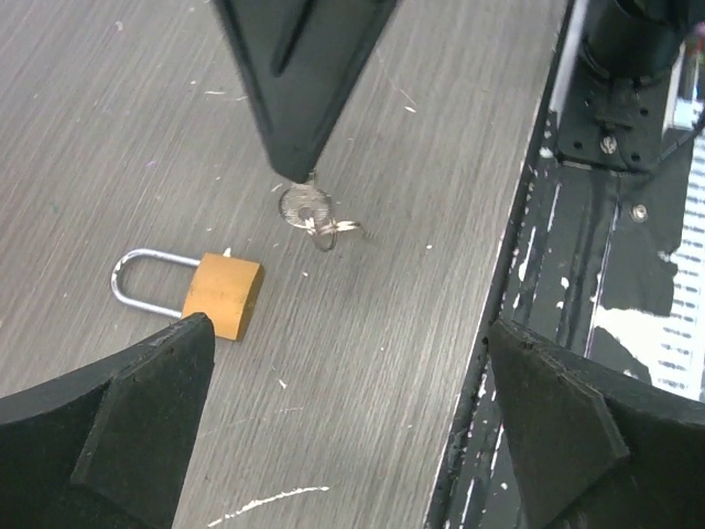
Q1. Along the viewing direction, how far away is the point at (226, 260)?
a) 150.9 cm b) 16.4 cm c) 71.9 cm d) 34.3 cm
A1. d

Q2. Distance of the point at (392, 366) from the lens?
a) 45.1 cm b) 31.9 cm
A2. b

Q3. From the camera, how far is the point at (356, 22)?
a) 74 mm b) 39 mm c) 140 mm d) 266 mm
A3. c

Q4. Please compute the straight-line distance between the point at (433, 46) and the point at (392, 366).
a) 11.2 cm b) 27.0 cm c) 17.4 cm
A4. b

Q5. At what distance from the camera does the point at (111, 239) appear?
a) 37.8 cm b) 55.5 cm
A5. a

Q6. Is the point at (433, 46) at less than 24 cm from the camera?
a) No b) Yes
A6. a

